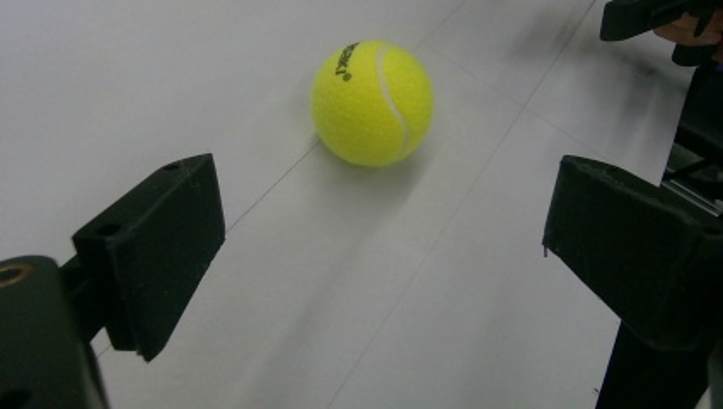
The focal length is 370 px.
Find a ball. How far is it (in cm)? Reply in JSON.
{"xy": [372, 103], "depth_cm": 17.5}
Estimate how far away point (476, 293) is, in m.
0.202
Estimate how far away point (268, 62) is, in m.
0.252
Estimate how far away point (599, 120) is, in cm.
28.6
